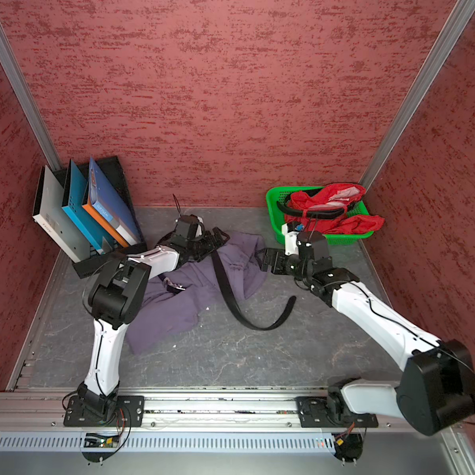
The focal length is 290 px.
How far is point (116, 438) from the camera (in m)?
0.720
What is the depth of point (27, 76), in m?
0.857
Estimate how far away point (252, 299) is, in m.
0.963
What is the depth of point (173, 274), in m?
0.975
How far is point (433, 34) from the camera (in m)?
0.771
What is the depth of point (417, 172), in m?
0.890
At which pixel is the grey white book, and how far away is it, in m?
(49, 214), 0.835 m
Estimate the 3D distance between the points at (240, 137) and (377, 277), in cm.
73.0
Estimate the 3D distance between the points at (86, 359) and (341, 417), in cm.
69.3
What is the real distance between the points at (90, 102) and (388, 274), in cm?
117.1
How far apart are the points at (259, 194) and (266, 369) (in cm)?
68.1
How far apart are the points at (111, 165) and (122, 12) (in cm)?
45.5
